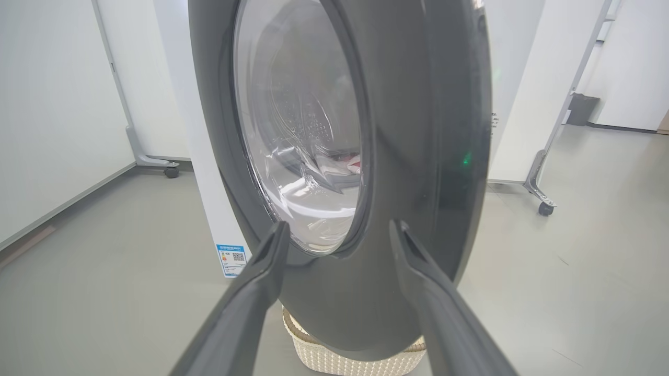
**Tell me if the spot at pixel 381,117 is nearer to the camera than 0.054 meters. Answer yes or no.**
No.

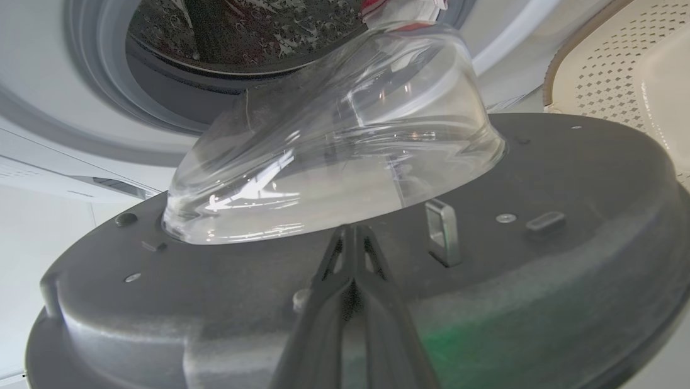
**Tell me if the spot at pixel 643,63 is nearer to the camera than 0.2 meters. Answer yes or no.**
No.

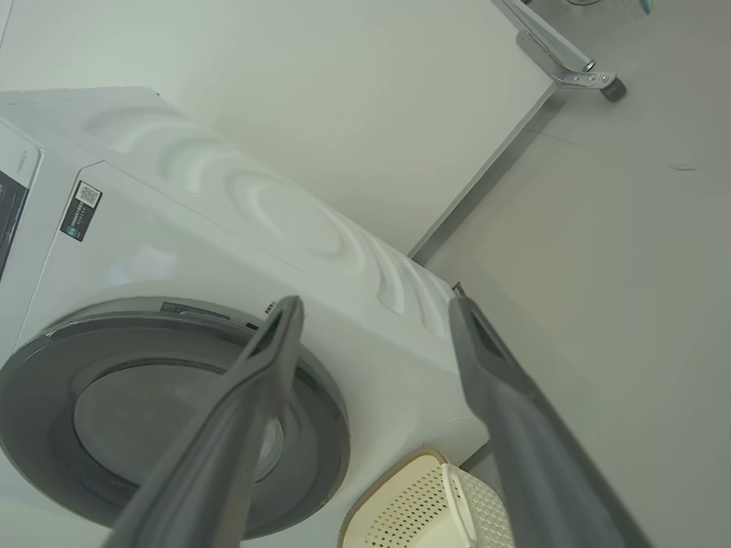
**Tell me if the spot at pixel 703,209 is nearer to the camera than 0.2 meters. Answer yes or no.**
No.

